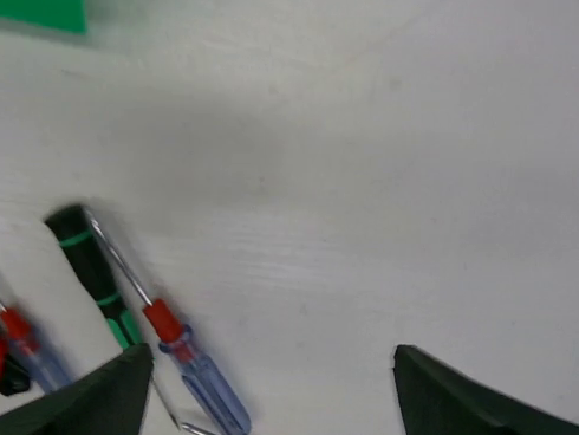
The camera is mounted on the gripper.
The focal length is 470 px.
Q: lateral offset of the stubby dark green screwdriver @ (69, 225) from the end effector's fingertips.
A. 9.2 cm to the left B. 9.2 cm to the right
A
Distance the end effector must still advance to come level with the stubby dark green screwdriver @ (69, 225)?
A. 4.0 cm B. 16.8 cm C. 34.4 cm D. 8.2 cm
D
